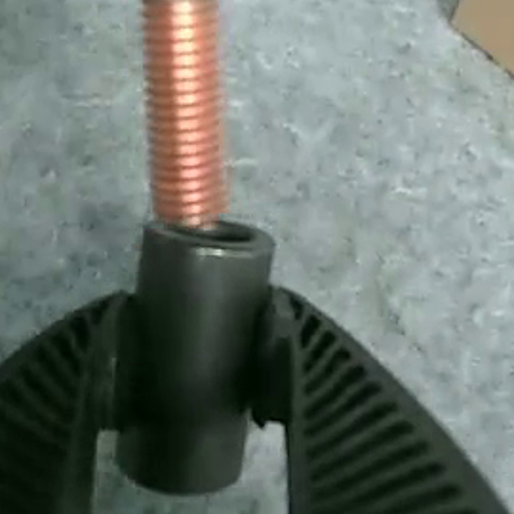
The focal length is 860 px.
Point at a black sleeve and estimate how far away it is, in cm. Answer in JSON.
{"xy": [195, 345], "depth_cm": 11.7}
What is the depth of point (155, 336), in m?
0.118
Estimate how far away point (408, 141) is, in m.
0.251
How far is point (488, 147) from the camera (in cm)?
25.5
